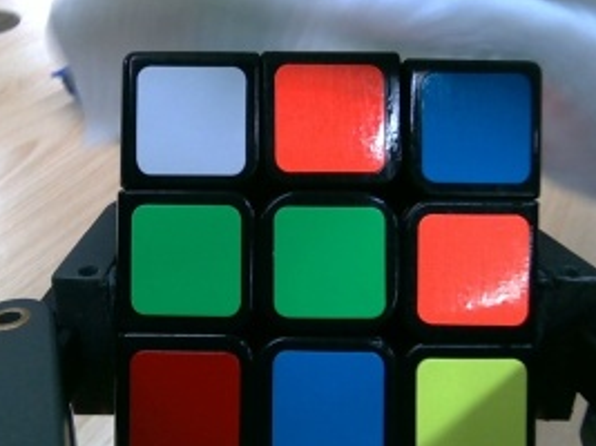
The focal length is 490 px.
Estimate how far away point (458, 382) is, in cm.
6.8
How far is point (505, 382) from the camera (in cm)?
6.7
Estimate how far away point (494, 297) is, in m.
0.068
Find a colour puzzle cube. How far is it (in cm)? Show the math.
Location: (329, 208)
Endpoints: (119, 258), (532, 267)
Span in the image = sqrt((532 - 119)^2 + (267 - 258)^2) = 413 px
Physical span ≈ 5.9 cm
Distance = focal length * physical span / span in the image = 490 * 5.9 / 413 = 7.0 cm
